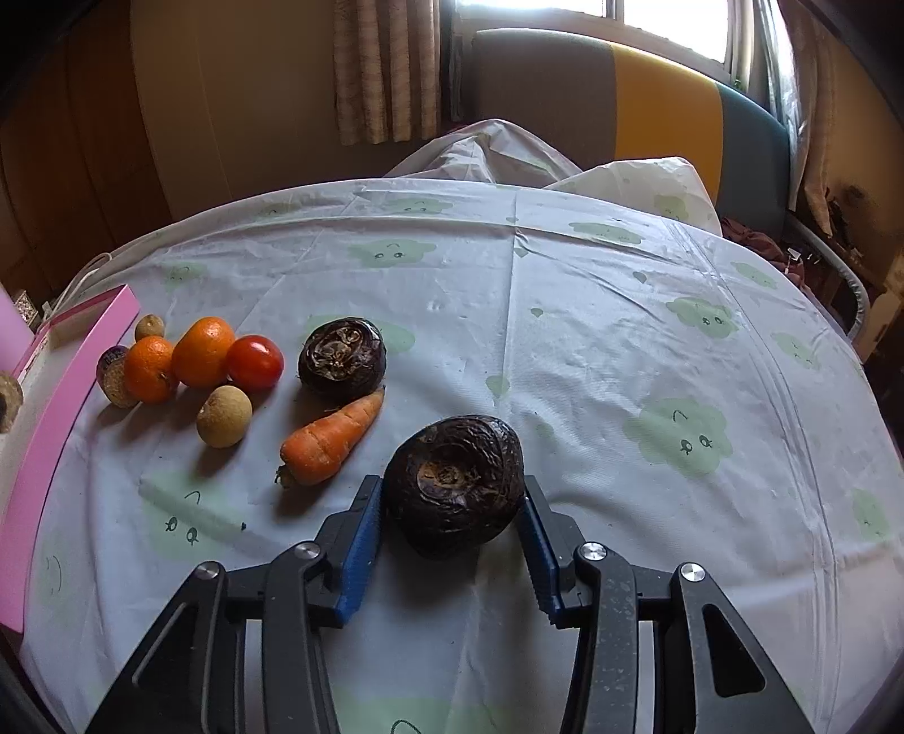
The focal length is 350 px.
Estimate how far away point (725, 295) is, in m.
0.21
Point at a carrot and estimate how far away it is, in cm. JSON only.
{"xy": [315, 452], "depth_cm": 11.7}
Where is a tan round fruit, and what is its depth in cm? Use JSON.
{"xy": [224, 419], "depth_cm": 12.5}
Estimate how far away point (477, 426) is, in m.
0.11
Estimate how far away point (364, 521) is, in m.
0.09
